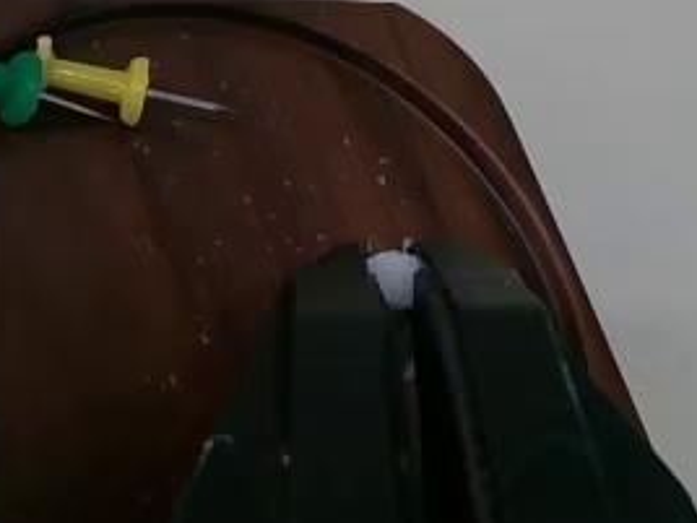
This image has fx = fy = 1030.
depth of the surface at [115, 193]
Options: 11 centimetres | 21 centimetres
11 centimetres
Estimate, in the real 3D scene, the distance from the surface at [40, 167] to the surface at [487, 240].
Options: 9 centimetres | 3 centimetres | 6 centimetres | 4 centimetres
6 centimetres
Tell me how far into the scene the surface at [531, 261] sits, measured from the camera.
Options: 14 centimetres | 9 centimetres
14 centimetres
